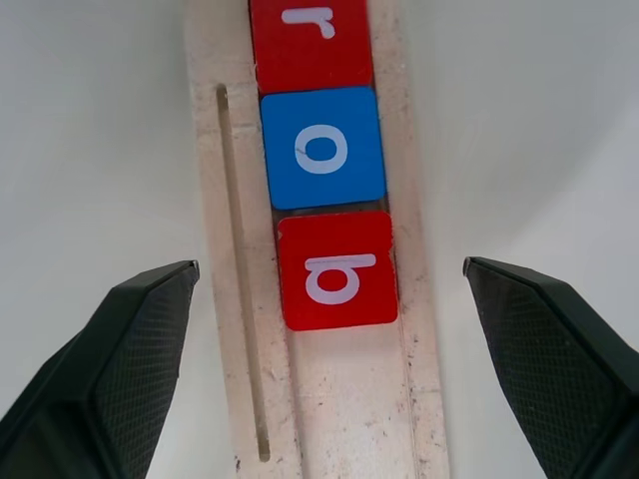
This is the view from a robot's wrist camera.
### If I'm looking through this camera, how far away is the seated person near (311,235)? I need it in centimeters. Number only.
not in the image

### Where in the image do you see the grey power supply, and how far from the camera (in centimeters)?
not in frame

### Where in the image can you see a wooden tray?
(228,379)

